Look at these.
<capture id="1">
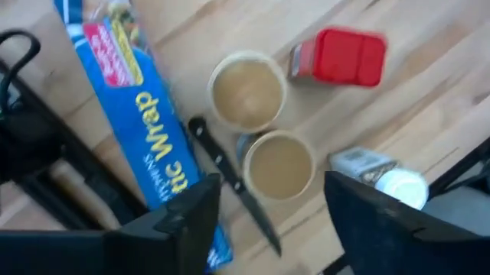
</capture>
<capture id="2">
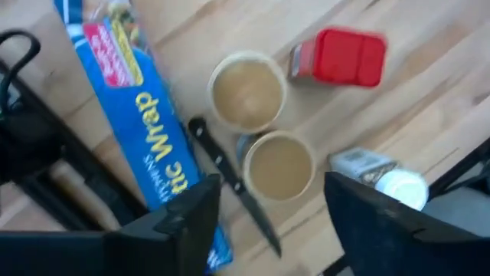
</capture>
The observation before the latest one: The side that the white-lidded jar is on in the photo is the right.
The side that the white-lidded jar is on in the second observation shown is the right.
